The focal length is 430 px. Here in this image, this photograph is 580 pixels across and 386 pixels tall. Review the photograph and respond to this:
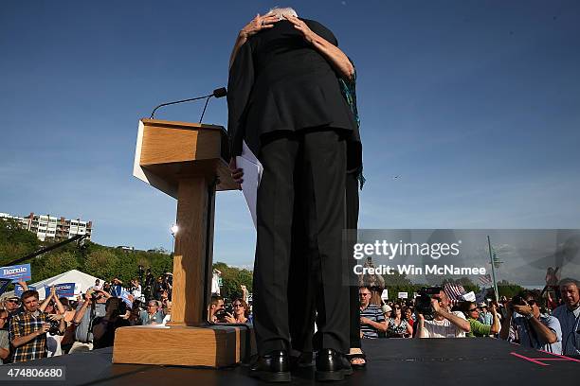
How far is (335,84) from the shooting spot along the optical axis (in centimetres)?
177

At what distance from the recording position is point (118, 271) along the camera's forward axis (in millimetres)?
56375

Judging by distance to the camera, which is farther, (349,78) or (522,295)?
(522,295)

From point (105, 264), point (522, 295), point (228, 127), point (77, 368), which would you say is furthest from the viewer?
point (105, 264)

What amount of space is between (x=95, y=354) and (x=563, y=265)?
22.3 feet

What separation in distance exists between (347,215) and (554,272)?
6.50 meters

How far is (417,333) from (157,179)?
14.2ft

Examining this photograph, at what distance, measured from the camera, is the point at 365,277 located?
21.2 feet

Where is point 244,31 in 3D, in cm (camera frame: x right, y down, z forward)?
(-19, -70, 184)

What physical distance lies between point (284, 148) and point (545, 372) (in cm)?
120

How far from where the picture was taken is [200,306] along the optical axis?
1997 mm

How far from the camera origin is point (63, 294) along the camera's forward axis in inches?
555

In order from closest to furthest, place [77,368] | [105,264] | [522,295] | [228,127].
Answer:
[77,368], [228,127], [522,295], [105,264]

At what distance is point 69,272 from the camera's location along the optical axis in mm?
18719

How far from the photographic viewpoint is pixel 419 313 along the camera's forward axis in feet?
18.1

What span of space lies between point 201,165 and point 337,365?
1107mm

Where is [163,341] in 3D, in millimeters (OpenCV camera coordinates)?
(-503, 590, 1693)

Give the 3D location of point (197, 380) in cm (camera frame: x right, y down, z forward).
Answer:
(-29, 60, 136)

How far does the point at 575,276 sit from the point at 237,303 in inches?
214

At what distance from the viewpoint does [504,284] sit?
59.2m

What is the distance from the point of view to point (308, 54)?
5.85 ft

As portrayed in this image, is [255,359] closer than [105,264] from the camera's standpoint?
Yes
